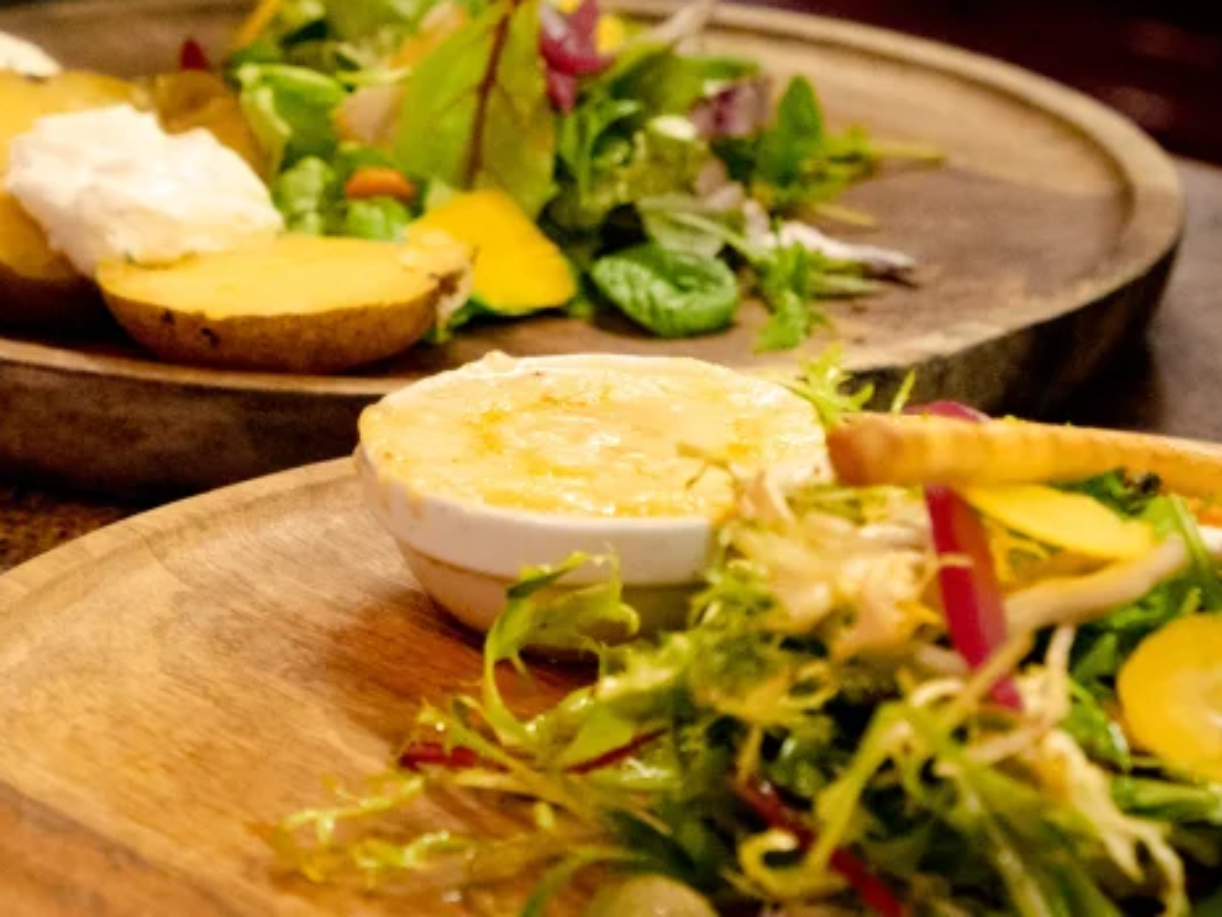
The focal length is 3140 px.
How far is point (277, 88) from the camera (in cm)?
74.8
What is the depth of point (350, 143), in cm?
73.5
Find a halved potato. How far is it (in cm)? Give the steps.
Position in the image: (285, 303)
Edge pixels: (114, 313), (455, 290)
Apparent size = sqrt((455 - 114)^2 + (313 - 290)^2) = 342 px
True size ≈ 6.7 cm
Depth = focal length * true size / apparent size = 3140 * 6.7 / 342 = 61.5 cm
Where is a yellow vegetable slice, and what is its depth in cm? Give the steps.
Position in the image: (1063, 518)
Edge pixels: (960, 490), (1152, 545)
Apparent size = sqrt((1152 - 960)^2 + (545 - 490)^2) = 200 px
True size ≈ 2.9 cm
Depth = focal length * true size / apparent size = 3140 * 2.9 / 200 = 45.5 cm
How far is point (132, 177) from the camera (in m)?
0.630
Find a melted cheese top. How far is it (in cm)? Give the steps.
Position in the image: (592, 434)
Edge pixels: (361, 434), (823, 440)
Apparent size = sqrt((823 - 361)^2 + (440 - 434)^2) = 462 px
True size ≈ 7.5 cm
Depth = focal length * true size / apparent size = 3140 * 7.5 / 462 = 51.0 cm
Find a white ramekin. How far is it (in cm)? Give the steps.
Position in the image: (534, 539)
Edge pixels: (384, 529), (700, 574)
Apparent size = sqrt((700 - 384)^2 + (574 - 529)^2) = 319 px
True size ≈ 5.0 cm
Depth = focal length * true size / apparent size = 3140 * 5.0 / 319 = 49.2 cm
